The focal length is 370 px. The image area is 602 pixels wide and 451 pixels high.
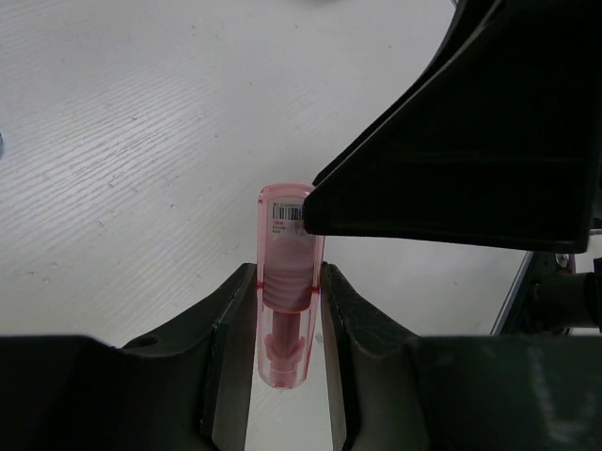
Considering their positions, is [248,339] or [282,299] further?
[282,299]

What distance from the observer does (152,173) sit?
24.5 cm

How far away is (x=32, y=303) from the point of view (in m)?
0.197

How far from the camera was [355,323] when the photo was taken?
0.085 metres

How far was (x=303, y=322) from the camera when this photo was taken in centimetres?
14.5

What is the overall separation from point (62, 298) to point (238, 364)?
0.531ft

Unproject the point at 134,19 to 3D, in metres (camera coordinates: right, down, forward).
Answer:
(-0.121, -0.151, 0.259)

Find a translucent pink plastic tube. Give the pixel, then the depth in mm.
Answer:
[287, 291], 140 mm

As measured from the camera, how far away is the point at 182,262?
0.799ft

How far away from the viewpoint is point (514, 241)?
0.102 metres

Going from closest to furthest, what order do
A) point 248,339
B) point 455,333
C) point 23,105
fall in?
point 248,339
point 23,105
point 455,333

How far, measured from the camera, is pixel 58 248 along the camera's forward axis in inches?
8.22

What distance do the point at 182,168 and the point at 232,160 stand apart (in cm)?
4.0

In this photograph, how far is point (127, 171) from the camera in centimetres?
23.7

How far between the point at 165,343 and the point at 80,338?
3.7cm

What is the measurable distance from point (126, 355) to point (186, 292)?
20.9cm

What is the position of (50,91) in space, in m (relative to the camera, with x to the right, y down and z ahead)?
(-0.155, -0.085, 0.222)

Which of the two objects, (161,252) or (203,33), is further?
(203,33)
